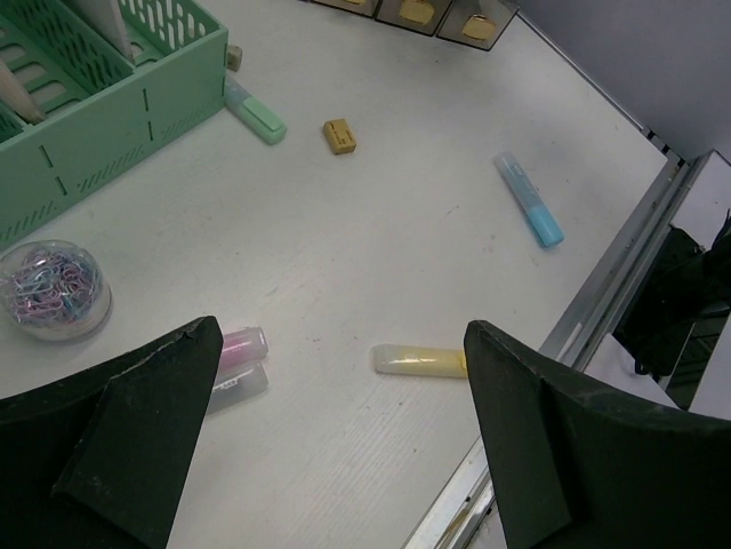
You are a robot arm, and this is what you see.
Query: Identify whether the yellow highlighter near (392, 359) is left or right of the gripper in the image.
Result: right
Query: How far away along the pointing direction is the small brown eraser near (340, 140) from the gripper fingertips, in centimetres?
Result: 30 cm
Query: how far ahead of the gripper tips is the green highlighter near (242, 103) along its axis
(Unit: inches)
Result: 12 in
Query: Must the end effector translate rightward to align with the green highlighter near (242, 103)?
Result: no
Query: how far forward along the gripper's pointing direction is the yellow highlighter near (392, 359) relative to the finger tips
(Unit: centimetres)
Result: 10 cm
